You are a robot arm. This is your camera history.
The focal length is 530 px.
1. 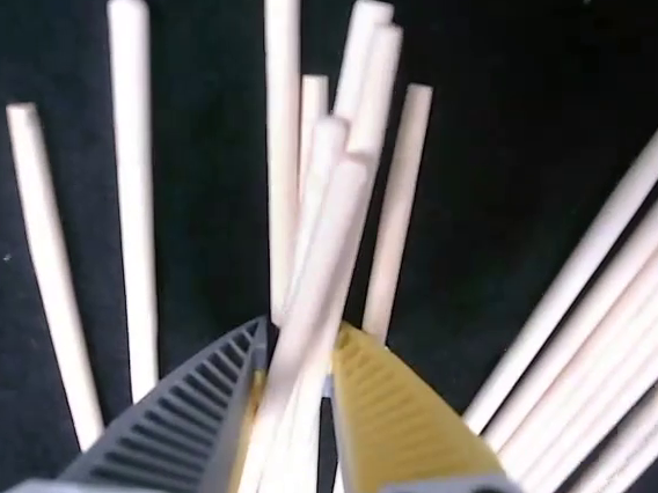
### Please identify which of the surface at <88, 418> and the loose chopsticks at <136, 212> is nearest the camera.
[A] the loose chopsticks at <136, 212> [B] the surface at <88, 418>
A

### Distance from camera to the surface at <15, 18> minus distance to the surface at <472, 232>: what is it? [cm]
-2.1 cm

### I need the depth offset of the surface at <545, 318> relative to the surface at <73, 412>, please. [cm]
-2.0 cm

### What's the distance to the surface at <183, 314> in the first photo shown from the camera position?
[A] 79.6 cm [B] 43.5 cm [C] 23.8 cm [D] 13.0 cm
D

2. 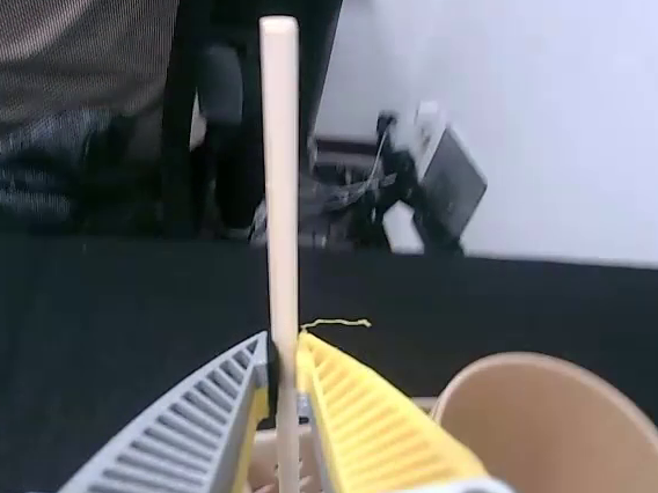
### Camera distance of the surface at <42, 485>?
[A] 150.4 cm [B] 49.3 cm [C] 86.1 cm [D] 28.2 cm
D

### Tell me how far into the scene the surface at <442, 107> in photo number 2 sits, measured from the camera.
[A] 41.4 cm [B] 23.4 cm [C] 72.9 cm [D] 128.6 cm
D

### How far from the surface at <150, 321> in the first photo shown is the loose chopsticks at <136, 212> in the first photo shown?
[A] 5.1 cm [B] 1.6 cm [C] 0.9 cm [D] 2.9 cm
D

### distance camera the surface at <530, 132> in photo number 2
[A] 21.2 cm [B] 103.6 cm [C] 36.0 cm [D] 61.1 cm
B

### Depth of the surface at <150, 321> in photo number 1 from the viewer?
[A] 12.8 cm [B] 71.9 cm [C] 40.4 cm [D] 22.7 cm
A

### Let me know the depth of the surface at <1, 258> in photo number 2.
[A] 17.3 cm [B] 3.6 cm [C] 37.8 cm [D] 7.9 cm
C

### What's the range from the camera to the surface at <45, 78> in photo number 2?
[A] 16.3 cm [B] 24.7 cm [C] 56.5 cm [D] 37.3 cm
C

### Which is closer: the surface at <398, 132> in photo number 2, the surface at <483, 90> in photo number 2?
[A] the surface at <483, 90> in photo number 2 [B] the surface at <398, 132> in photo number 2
A

